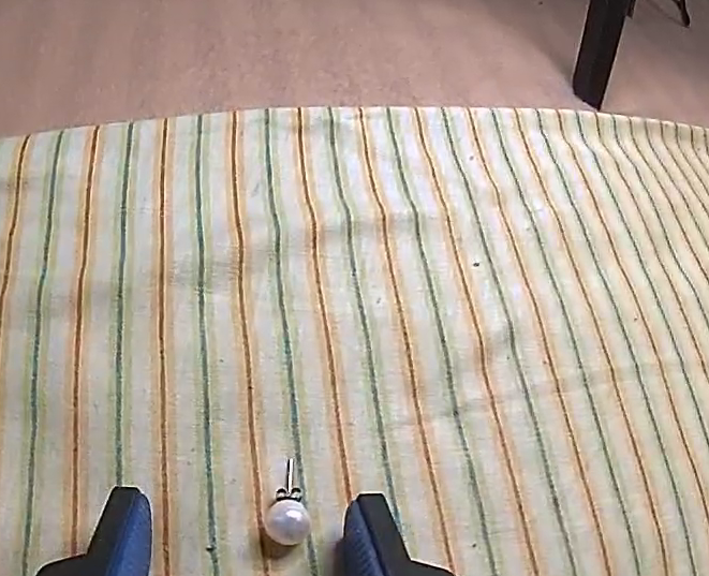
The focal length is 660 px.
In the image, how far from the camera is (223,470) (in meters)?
0.125

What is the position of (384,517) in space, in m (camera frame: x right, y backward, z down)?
(0.006, -0.109, 0.039)

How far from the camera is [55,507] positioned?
0.365 ft

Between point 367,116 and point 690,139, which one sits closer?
point 367,116

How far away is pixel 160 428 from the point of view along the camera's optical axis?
0.416 feet

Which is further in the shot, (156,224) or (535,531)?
(156,224)

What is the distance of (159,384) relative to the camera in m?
0.132

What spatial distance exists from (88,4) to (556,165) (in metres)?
0.176

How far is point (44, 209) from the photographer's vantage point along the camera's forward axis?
15.1cm

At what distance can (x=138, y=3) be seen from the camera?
223mm

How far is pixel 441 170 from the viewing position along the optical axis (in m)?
0.192

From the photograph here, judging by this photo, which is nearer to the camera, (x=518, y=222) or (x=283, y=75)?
(x=518, y=222)

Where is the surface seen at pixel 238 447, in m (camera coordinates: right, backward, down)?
(-0.023, -0.129, 0.032)

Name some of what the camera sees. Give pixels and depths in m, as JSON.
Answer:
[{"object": "white pearl stud earring", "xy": [285, 525], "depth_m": 0.119}]

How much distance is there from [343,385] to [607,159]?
0.137 m

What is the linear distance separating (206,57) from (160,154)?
5.7 cm

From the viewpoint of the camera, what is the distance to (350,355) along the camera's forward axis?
0.148 metres

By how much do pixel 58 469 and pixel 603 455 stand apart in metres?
0.122
